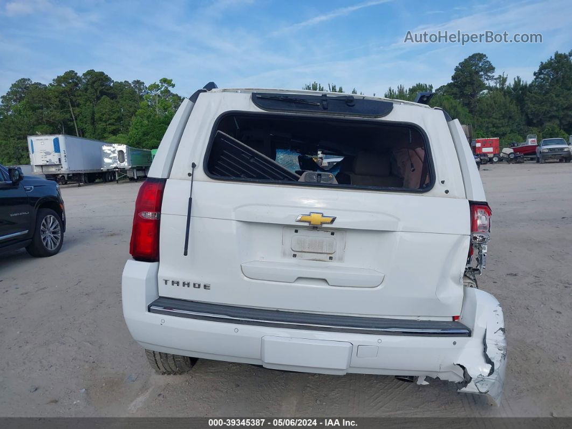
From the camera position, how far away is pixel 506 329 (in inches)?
165

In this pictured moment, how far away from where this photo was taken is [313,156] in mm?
5078

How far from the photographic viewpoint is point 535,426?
278cm

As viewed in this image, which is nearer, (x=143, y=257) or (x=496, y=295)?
(x=143, y=257)

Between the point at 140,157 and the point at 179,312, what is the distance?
109 ft

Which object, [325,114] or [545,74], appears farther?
[545,74]

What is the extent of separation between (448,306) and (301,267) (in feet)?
2.91

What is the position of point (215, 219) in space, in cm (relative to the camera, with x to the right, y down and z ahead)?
(-41, 3, 255)

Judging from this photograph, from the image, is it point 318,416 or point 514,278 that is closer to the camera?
point 318,416

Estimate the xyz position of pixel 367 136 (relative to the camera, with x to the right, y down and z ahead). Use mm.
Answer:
(746, -713, 3967)

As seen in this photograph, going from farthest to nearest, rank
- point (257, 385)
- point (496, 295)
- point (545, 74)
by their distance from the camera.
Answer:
point (545, 74), point (496, 295), point (257, 385)

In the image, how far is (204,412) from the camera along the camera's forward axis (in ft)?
9.62

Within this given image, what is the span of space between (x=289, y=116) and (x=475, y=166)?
1.21 meters

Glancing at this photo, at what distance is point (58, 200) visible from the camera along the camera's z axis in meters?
7.70

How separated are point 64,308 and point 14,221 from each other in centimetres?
249

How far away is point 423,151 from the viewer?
3.07 meters

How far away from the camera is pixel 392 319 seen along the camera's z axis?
99.7 inches

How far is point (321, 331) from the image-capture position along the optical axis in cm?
242

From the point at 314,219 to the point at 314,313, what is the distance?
22.0 inches

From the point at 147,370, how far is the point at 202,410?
2.63 feet

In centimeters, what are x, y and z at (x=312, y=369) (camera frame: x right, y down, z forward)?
(15, 87, 244)

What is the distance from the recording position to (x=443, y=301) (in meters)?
2.54

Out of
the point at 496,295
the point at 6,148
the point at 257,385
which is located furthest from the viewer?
the point at 6,148
